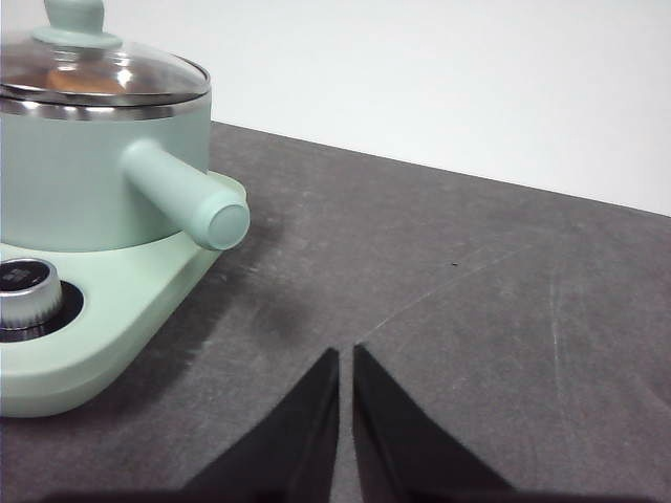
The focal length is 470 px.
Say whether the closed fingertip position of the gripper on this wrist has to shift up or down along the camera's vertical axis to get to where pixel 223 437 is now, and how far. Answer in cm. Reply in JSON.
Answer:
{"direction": "down", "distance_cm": 7.1}

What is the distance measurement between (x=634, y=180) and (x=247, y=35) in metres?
0.580

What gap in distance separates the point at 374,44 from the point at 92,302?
1.728 ft

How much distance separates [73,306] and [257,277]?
0.534ft

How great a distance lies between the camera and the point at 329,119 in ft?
2.305

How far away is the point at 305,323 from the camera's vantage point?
1.137 ft

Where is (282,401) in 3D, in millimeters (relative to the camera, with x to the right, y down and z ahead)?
(-12, 30, 92)

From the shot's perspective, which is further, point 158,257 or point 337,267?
point 337,267

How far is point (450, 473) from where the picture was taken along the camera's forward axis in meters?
0.069

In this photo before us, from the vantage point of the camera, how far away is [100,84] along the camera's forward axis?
0.819ft

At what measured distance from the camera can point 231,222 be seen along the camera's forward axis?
229 millimetres

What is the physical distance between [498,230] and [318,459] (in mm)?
507

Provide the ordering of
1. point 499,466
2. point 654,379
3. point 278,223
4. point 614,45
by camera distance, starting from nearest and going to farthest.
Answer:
point 499,466 < point 654,379 < point 278,223 < point 614,45

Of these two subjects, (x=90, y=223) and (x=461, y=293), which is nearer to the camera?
(x=90, y=223)

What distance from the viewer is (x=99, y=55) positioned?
0.275 m

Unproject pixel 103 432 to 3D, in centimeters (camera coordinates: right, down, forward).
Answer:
(-12.4, 9.4, 24.4)

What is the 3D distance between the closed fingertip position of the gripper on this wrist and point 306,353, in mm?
202

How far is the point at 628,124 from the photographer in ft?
2.087

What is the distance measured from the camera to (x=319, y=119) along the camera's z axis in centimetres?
70.5

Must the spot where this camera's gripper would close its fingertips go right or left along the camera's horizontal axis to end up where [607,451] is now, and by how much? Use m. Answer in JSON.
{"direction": "right", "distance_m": 0.160}

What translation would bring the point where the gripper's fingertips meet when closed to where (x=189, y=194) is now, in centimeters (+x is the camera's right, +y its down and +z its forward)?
(-7.6, -5.7, 10.6)

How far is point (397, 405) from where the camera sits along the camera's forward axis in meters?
0.090

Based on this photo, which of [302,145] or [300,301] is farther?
[302,145]

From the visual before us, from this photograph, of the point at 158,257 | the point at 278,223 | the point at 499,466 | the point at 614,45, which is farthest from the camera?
the point at 614,45

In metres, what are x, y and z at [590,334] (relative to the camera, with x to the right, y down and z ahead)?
(0.205, 0.071, 0.395)

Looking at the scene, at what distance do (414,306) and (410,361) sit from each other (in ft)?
0.219

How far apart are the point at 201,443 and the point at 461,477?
213 millimetres
